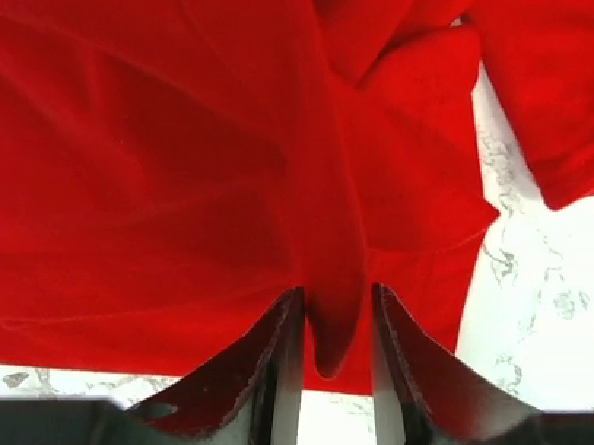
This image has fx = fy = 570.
please estimate depth for the red t-shirt at (158, 139)
1. 86 millimeters
2. 263 millimeters
3. 181 millimeters
4. 125 millimeters
4. 125 millimeters

Tell me the distance between the camera and point (2, 124).
1. 132 millimeters
2. 195 millimeters
1. 132 millimeters

Find how much deeper point (241, 261) is than point (85, 155) in this image.
1. 40 millimeters
2. 26 millimeters
3. 61 millimeters
2. 26 millimeters

What depth does the camera see point (132, 428) at?
1. 65 millimeters
2. 39 millimeters
3. 106 millimeters
2. 39 millimeters

